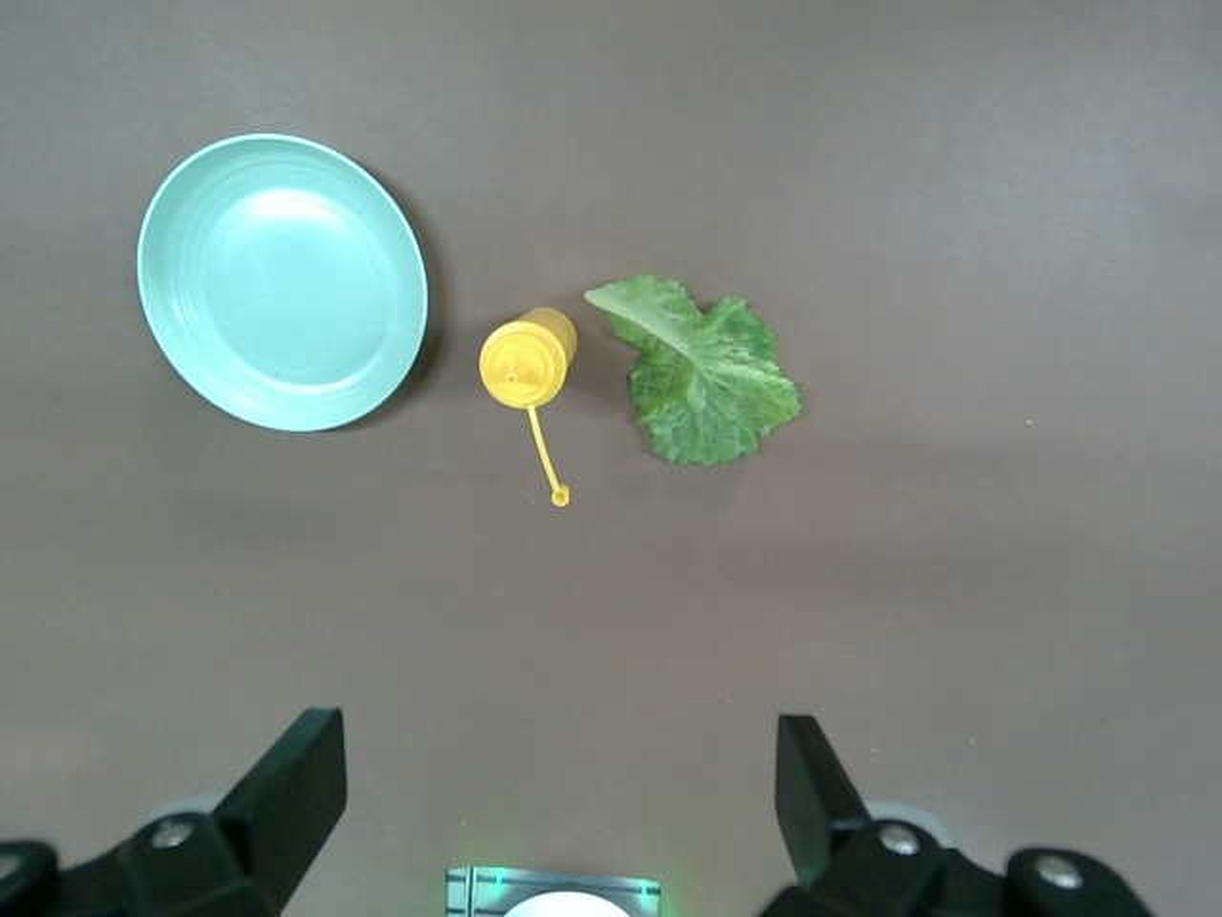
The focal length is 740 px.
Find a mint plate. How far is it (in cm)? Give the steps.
Location: (279, 281)
Endpoints: (173, 172), (393, 392)
Span in pixels = √((393 - 173)² + (392 - 172)²) = 311 px
True span ≈ 20.0 cm
Distance from the camera = focal length × true span / span in pixels = 740 × 20.0 / 311 = 47.6 cm
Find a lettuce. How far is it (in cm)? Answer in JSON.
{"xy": [705, 369], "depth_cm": 52.4}
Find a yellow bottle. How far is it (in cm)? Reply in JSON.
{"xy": [526, 362], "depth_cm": 39.1}
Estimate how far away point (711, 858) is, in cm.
66.6
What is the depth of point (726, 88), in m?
0.491
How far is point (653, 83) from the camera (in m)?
0.490
